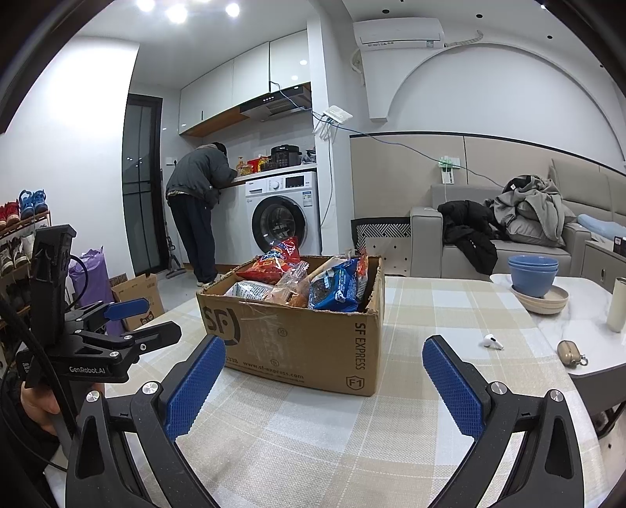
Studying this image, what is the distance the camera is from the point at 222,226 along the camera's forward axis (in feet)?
8.80

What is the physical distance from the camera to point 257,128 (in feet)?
9.10

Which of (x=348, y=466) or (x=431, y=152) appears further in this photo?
(x=431, y=152)

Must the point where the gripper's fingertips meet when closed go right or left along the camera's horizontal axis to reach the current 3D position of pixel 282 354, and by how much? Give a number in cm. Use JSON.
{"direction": "left", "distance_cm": 4.6}

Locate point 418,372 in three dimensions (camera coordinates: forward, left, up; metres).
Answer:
(0.259, -0.115, -0.124)

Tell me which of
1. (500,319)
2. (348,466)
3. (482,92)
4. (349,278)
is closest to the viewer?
(348,466)

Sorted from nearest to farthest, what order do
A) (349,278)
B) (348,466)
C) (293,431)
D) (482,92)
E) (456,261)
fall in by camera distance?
1. (348,466)
2. (293,431)
3. (349,278)
4. (456,261)
5. (482,92)

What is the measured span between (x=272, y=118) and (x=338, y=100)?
1075 millimetres

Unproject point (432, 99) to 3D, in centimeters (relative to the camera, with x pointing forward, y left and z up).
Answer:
(224.8, -138.8, 218.8)

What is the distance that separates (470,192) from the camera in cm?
217.8

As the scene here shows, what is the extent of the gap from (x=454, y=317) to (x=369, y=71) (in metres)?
3.46

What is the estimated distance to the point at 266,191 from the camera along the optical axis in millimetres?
2275

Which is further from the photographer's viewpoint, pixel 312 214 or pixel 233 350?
pixel 312 214

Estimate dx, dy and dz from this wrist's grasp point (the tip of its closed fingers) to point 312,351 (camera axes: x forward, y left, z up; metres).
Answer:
(0.104, 0.013, -0.045)

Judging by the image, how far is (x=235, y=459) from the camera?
156 millimetres

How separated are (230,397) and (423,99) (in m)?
3.41

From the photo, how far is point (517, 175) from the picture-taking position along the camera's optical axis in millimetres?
2049

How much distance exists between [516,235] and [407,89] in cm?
227.0

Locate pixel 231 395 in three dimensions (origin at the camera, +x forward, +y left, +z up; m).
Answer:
(0.241, 0.109, -0.147)

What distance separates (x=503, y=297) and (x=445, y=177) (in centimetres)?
252.6

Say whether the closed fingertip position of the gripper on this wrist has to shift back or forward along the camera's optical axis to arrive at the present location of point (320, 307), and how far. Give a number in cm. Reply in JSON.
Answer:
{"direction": "forward", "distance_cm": 9.5}

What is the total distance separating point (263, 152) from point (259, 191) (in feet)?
3.07

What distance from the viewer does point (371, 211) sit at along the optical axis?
9.564ft

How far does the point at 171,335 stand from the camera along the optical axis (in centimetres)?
16.0

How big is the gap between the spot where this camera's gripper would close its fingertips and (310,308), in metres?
0.11

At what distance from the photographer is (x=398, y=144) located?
101.30 inches

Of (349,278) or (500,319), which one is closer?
(349,278)
